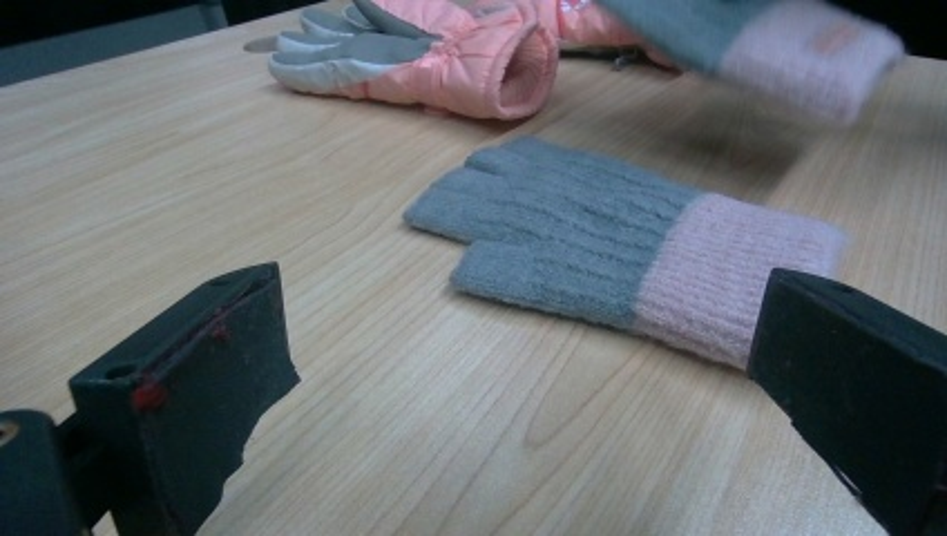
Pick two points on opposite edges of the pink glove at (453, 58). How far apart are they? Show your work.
Real span ≈ 18.8 cm
Endpoints: (278, 53), (557, 62)
Apparent span = sqrt((557 - 278)^2 + (62 - 53)^2) = 279 px
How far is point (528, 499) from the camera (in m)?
0.124
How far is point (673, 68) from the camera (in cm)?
35.5
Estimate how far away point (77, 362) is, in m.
0.161
